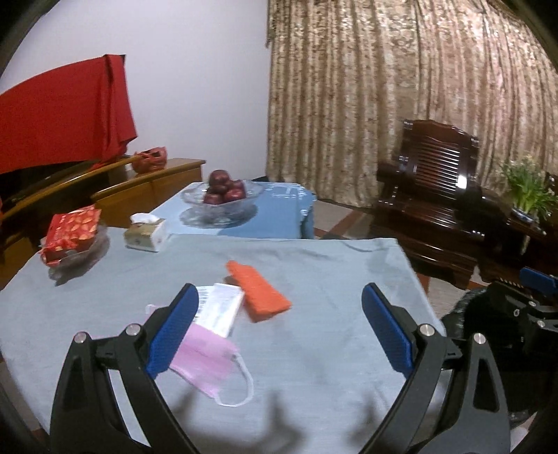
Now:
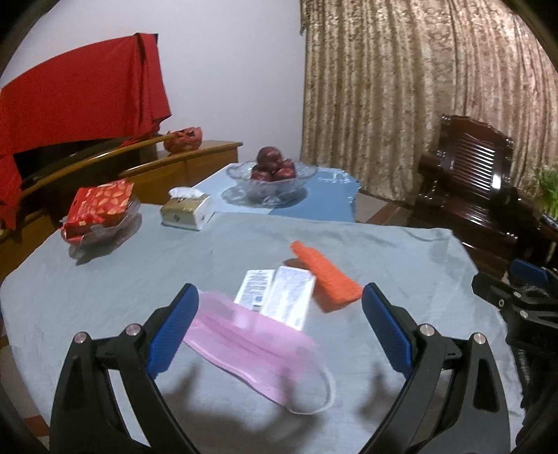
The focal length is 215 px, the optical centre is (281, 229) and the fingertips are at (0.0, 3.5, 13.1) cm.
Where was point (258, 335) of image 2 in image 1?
[194, 341]
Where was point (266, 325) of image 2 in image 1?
[199, 332]
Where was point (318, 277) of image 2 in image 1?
[246, 292]
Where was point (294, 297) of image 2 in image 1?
[222, 310]
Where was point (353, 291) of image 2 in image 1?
[279, 303]
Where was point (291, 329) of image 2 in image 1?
[217, 336]
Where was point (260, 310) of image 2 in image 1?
[197, 320]
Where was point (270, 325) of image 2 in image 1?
[202, 332]
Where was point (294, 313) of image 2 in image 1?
[220, 323]
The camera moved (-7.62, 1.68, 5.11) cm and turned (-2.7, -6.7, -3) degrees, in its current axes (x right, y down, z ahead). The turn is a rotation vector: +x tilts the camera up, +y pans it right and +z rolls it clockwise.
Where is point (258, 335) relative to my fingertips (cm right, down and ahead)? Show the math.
In image 1: (194, 341)
Lens distortion: too large to triangulate
Depth by eye ~ 22.8 cm
Right of the camera ~ -2.7 cm
Down from the camera ~ 12.4 cm
From the fingertips = (right, down, depth) - fingertips = (-2.7, 12.4, 22.8) - (0.0, 3.5, 13.1) = (-2.7, 8.9, 9.7) cm
Between the fingers? no
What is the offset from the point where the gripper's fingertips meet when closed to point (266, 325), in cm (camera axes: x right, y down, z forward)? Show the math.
In image 1: (199, 332)
Lens distortion: too large to triangulate
Depth by eye ~ 23.4 cm
Right of the camera ~ -1.8 cm
Down from the camera ~ 11.2 cm
From the fingertips = (right, down, depth) - fingertips = (-1.8, 11.2, 23.4) - (0.0, 3.5, 13.1) = (-1.8, 7.7, 10.3) cm
Between the fingers? no
